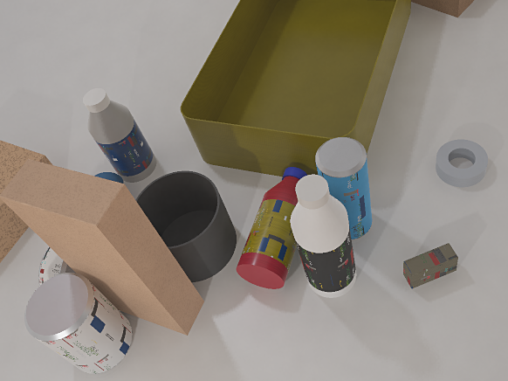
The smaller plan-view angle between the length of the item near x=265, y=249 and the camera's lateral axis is 71°.
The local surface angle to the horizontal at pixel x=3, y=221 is 90°.
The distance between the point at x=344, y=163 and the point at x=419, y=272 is 14 centimeters.
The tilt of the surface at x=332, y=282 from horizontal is 90°.
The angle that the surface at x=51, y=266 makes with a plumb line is 70°.
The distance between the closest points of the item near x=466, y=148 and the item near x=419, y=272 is 10 centimeters.
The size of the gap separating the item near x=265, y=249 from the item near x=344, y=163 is 2 centimeters.
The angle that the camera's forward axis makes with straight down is 38°.
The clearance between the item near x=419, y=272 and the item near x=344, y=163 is 7 centimeters.
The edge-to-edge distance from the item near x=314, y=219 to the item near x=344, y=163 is 2 centimeters.
